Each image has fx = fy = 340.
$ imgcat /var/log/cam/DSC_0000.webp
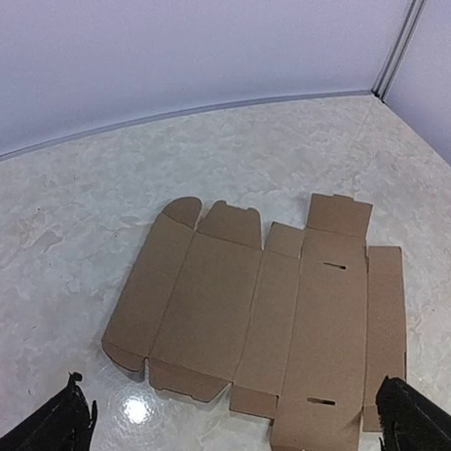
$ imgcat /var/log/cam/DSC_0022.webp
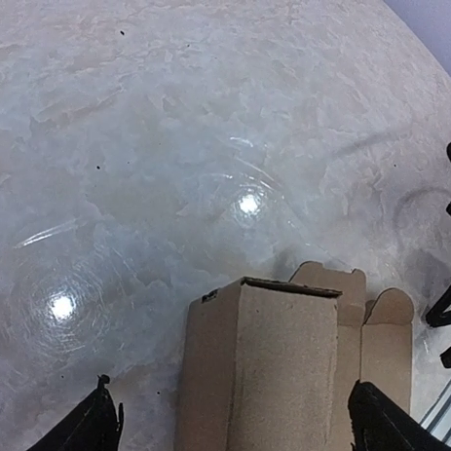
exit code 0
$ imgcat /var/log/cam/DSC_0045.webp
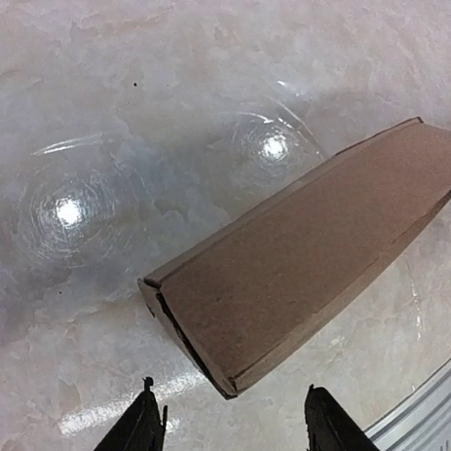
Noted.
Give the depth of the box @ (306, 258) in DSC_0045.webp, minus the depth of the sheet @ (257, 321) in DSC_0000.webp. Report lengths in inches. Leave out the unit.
-10.2
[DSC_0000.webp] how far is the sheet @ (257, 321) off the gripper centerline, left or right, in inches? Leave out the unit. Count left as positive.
-1.2
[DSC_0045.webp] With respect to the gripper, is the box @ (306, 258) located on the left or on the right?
right
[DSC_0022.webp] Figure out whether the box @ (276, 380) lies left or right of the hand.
right
